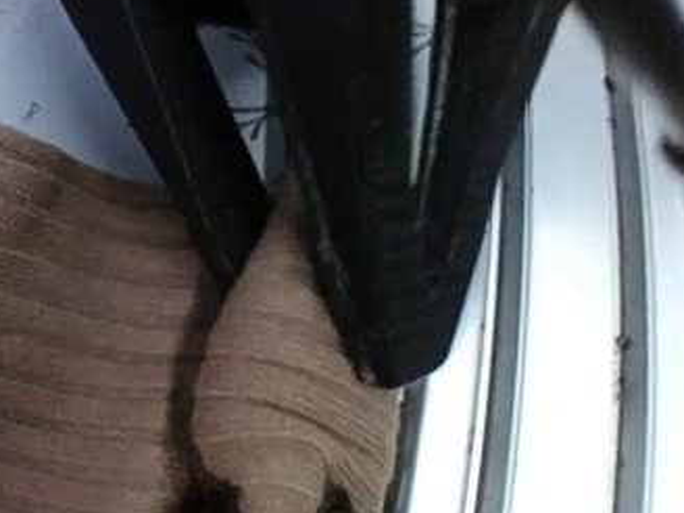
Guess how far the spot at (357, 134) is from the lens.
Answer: 0.080 meters
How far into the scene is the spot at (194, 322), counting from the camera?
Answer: 0.113 meters
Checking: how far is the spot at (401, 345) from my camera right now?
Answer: 0.096 meters
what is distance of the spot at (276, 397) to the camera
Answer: 0.093 meters
